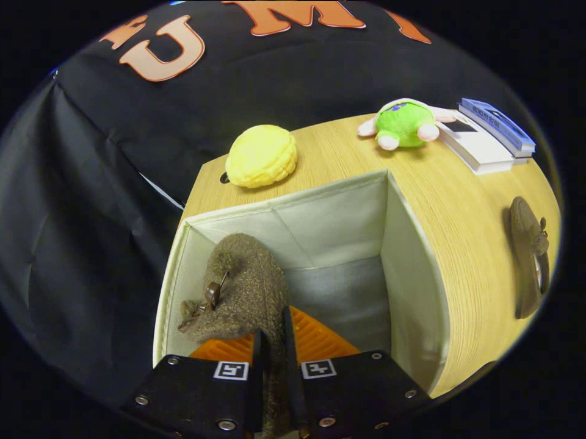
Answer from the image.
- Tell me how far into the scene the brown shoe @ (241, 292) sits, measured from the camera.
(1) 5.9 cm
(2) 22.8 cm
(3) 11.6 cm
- (3)
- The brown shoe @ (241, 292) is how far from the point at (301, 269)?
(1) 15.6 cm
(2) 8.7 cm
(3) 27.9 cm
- (1)
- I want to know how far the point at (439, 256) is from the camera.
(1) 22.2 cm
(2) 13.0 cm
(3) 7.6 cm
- (1)
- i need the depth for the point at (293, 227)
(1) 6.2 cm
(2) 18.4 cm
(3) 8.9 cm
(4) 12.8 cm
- (2)
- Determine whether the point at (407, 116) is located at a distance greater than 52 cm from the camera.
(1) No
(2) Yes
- (1)
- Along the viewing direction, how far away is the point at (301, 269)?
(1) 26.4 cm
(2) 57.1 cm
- (1)
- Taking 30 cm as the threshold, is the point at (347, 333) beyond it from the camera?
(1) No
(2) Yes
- (1)
